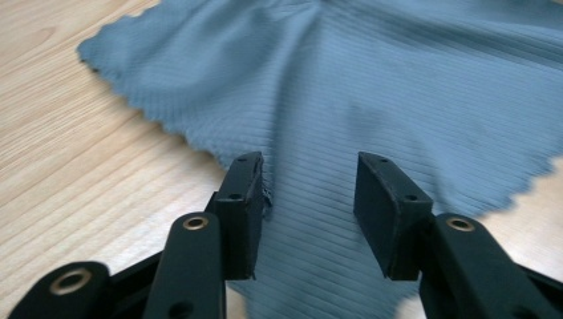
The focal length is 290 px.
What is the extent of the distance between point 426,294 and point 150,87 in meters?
0.144

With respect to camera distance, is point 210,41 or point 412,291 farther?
point 210,41

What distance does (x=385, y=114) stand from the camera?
0.131m

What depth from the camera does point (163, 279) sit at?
5.2 centimetres

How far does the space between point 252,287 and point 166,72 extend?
11.5cm

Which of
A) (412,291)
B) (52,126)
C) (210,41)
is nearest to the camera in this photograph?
(412,291)

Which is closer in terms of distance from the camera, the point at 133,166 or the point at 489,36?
the point at 133,166

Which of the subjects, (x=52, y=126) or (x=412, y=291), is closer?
(x=412, y=291)

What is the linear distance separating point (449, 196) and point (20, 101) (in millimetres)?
206

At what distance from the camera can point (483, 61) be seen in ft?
0.474

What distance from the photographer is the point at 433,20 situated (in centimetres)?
15.9

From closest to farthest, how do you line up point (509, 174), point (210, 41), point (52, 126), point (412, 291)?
point (412, 291) → point (509, 174) → point (52, 126) → point (210, 41)

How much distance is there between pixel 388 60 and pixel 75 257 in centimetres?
16.4

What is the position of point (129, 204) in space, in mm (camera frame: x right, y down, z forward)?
(-61, 18, 115)

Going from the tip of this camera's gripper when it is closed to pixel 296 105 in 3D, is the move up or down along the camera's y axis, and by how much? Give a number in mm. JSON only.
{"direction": "up", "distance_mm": 32}

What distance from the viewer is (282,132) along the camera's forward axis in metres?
0.128

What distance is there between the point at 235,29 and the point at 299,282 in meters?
0.139

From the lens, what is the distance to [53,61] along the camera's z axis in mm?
159

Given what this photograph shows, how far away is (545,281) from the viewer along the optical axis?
0.195 feet

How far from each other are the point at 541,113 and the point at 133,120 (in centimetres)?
18.7

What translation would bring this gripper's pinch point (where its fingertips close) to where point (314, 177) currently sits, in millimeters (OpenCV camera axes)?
(3, 1, 5)

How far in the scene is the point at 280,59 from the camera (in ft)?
0.474

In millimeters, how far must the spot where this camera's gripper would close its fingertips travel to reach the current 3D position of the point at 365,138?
33

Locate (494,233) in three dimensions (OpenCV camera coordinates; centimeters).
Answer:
(7.8, 2.7, 10.3)

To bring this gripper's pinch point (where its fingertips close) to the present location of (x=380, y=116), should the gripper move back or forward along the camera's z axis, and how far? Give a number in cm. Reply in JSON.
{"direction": "forward", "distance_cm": 1.9}

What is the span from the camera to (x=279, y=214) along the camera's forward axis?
0.362ft

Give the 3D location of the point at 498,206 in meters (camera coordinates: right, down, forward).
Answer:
(0.082, 0.018, 0.108)
